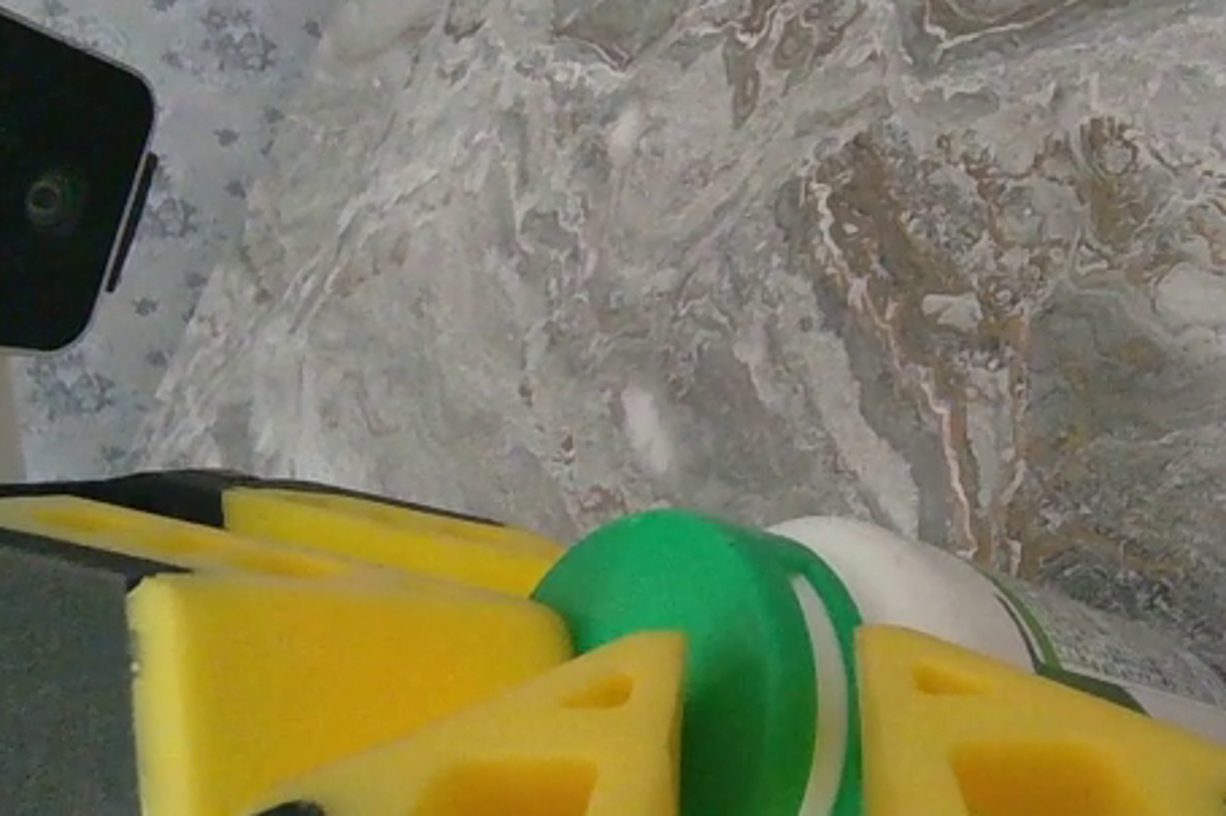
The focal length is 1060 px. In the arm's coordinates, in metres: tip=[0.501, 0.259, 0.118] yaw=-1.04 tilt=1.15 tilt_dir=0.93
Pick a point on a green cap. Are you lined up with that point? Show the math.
Green cap: at (695, 625)
Going straight down, the gripper lands at: (777, 687)
Error right in the image ≈ -0.006 m
Error up in the image ≈ 0.006 m
Image right, in the arm's axes = (cos(yaw), sin(yaw)) = (cos(-1.04), sin(-1.04)) = (0.506, -0.862)
Image up, in the arm's axes = (-sin(yaw), cos(yaw)) = (0.862, 0.506)
Move = error right · image right + error up · image up = -0.006 · (0.506, -0.862) + 0.006 · (0.862, 0.506) = (0.002, 0.008) m
Goal = tip + move = (0.501, 0.259) + (0.002, 0.008) = (0.503, 0.267) m
Distance to move = √(0.002² + 0.008²) = 0.008 m
Lined up (within 0.02 m)? 0.008 < 0.02, so yes
